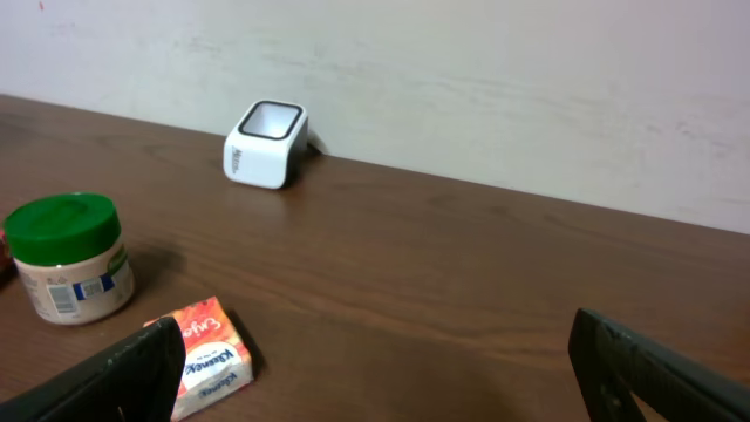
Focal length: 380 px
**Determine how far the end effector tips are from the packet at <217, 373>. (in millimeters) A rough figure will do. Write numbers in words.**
one hundred eighty-five millimetres

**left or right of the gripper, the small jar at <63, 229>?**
left

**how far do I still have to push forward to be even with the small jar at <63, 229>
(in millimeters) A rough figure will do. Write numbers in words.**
one hundred fifty-four millimetres

